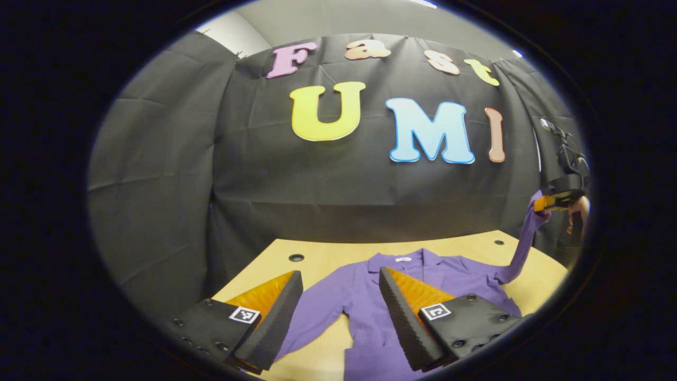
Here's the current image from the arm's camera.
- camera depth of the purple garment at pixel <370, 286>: 15.5 in.
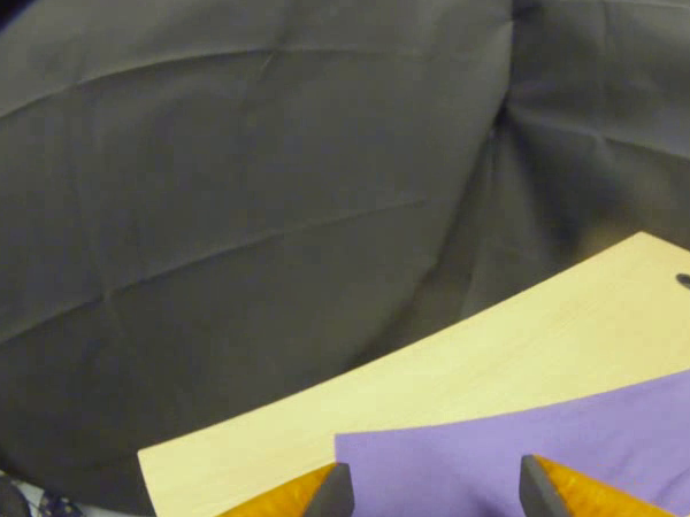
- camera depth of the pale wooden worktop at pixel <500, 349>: 10.4 in.
